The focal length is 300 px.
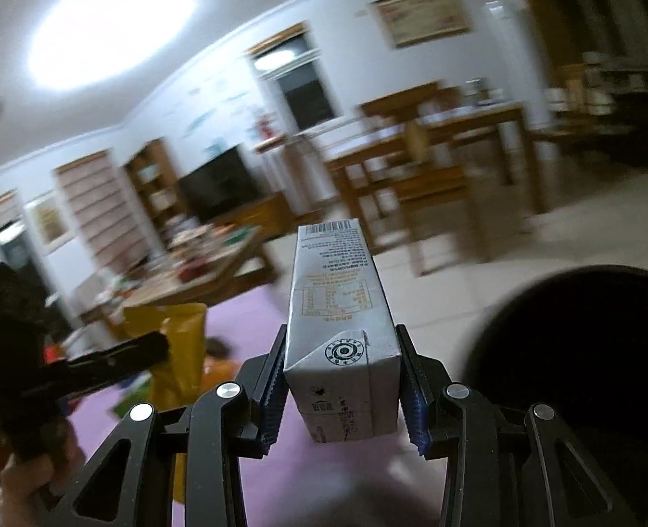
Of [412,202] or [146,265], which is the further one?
[146,265]

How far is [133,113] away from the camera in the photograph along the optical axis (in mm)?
3588

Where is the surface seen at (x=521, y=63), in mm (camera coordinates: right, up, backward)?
(2028, 2112, -2070)

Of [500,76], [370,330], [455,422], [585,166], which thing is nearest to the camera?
[455,422]

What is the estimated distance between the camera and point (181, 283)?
195.0cm

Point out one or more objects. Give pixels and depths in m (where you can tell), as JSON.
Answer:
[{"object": "bin", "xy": [592, 375]}, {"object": "pouch", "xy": [178, 341], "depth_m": 0.194}, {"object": "cluttered coffee table", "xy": [192, 274], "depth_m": 1.932}]

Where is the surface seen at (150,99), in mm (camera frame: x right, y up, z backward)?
(-2655, 2456, -3438)

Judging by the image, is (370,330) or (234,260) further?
(234,260)

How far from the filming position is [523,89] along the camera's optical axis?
225.6 cm

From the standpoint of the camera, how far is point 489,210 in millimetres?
2004

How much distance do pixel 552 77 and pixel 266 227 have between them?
12.840 ft

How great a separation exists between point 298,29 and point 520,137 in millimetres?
2878

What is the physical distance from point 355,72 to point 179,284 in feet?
9.554

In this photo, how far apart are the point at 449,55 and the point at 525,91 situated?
0.953 m

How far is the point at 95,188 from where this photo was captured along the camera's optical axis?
10.549 feet

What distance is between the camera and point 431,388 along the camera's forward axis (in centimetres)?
8.8

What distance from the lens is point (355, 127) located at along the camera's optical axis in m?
3.261

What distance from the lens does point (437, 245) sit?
1.890 metres
